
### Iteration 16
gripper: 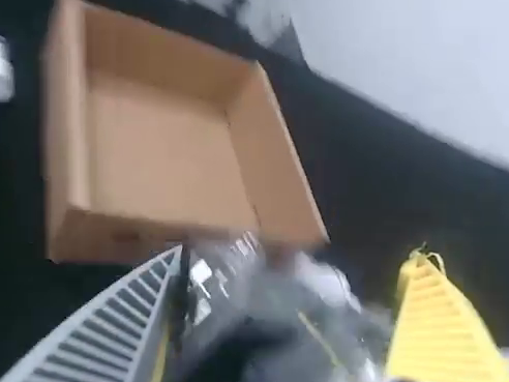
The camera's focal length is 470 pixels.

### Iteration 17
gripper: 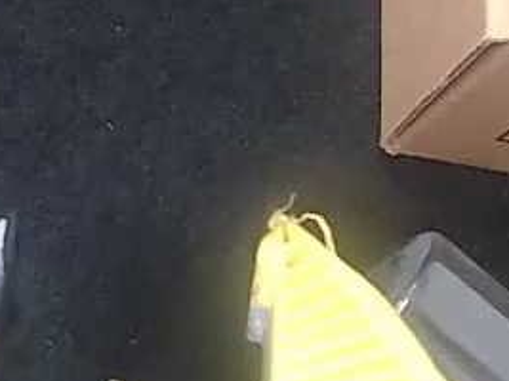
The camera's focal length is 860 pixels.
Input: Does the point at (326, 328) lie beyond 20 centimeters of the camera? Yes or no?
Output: No.
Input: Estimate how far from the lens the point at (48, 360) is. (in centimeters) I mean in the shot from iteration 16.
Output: Close to 8.2 centimeters.
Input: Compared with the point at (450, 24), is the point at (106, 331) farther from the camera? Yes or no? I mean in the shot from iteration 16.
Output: No.
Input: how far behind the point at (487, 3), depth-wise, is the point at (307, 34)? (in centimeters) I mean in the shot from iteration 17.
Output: Roughly 4.6 centimeters farther from the camera.
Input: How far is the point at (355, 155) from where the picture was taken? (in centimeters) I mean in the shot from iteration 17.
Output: 20.5 centimeters.
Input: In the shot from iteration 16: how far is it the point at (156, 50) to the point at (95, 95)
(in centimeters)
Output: roughly 5.8 centimeters
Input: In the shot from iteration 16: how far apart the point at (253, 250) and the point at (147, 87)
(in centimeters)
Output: I'd say 17.8 centimeters.
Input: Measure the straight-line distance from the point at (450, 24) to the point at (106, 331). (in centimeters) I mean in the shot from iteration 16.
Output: 89.5 centimeters
